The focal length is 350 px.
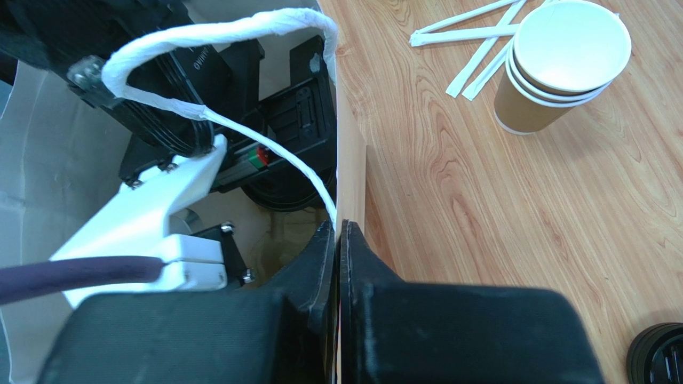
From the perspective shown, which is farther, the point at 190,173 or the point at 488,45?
the point at 488,45

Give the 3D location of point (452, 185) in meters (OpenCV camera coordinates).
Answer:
(0.129, -0.006, 0.385)

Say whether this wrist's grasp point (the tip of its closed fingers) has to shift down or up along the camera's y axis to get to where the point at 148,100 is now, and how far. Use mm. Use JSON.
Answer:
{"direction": "up", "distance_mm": 53}

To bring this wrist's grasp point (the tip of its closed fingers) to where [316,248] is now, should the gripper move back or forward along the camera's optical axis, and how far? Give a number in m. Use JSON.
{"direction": "back", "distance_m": 0.040}

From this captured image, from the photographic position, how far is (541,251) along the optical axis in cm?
35.4

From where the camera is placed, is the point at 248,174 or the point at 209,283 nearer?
the point at 209,283

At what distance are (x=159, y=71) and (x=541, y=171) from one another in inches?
14.92

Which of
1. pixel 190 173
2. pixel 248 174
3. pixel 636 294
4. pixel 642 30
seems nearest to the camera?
pixel 190 173

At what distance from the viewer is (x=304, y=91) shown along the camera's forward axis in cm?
18.4

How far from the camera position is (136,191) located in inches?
6.22

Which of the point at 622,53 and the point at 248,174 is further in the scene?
the point at 622,53

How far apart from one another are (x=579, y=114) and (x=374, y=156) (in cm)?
23.5

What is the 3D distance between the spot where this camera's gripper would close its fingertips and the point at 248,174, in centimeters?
5.6

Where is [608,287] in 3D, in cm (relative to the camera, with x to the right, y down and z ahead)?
(26.8, 9.5, 33.6)

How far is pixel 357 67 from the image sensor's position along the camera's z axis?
44.2 centimetres

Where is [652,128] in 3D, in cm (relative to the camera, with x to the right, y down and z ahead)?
(34.2, -6.7, 36.9)

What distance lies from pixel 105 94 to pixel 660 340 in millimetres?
425

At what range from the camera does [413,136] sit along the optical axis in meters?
0.407

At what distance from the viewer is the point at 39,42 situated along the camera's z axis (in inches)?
4.70

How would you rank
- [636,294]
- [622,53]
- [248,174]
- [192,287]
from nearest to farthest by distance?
[192,287]
[248,174]
[622,53]
[636,294]

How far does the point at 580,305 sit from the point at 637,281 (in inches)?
2.37

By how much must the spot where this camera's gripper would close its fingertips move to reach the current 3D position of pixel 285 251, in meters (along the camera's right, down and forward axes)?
(-0.058, 0.051, 0.240)

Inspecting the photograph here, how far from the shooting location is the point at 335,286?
3.83 inches

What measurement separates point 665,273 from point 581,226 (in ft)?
0.270

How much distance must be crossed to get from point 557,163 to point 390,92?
205 millimetres

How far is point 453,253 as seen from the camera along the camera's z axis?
1.201 feet

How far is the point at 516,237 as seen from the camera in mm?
361
